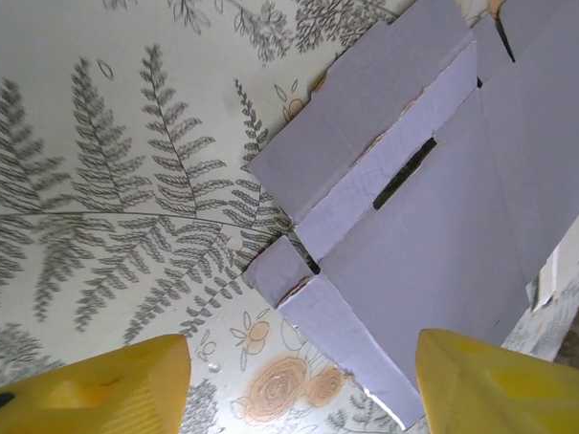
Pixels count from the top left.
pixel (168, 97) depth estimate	116 mm
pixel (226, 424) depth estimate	179 mm
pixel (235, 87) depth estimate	128 mm
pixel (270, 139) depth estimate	144 mm
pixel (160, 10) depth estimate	107 mm
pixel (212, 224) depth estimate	140 mm
